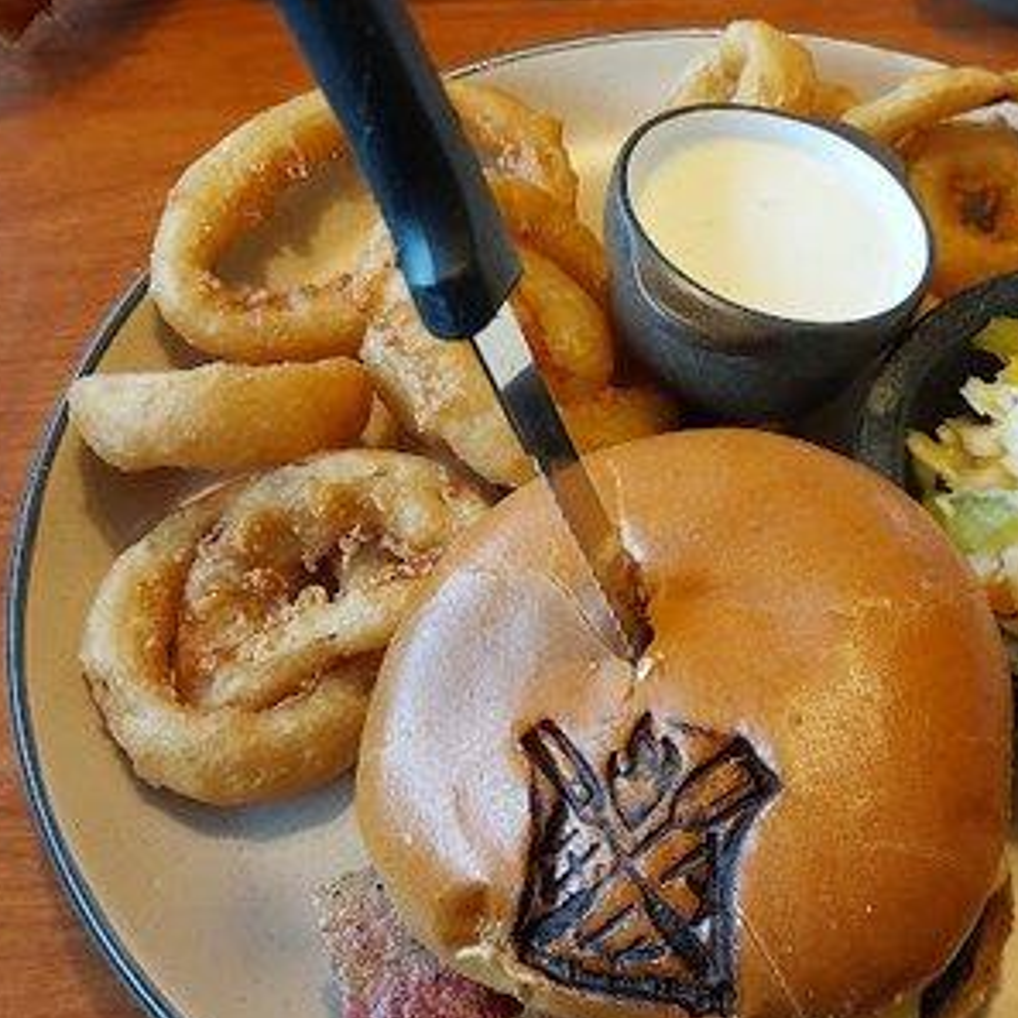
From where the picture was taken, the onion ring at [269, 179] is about 53.1 cm away.
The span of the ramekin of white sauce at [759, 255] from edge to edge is 6.6 cm.
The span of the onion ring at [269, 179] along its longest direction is 9.3 cm.
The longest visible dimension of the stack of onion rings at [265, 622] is 8.2 cm.
